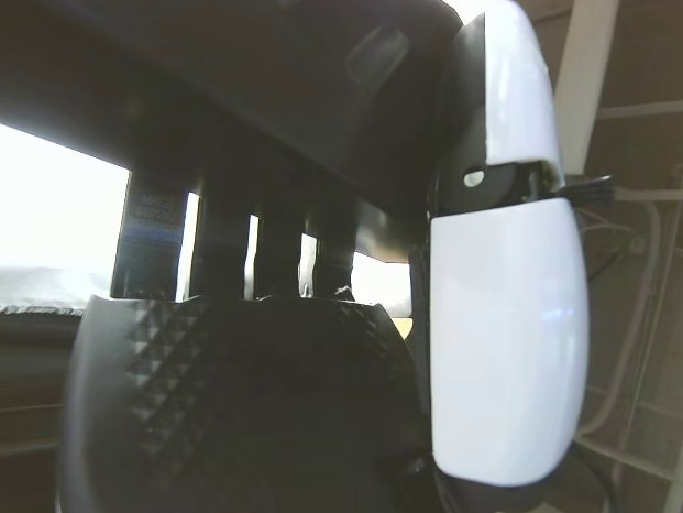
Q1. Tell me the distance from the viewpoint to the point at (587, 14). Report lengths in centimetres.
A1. 177 centimeters.

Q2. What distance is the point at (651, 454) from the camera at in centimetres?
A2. 144 centimeters.

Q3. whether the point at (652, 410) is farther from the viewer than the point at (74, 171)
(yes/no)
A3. Yes.

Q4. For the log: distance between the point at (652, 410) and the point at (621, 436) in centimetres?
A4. 18 centimeters.

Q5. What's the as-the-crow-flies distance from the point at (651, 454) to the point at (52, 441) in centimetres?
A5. 208 centimeters.

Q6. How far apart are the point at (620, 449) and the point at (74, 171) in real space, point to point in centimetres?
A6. 212 centimeters.

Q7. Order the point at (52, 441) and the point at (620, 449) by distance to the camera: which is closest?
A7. The point at (52, 441).

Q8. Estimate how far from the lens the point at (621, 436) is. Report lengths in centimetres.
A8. 152 centimeters.

